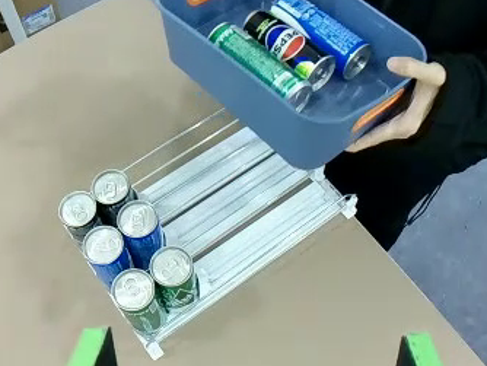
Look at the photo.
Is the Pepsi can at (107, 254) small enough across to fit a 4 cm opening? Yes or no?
No.

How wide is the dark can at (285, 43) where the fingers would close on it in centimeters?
4.2 cm.

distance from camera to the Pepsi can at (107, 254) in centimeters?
62.2 cm.

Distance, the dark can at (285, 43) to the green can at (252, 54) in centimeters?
4.0 cm.

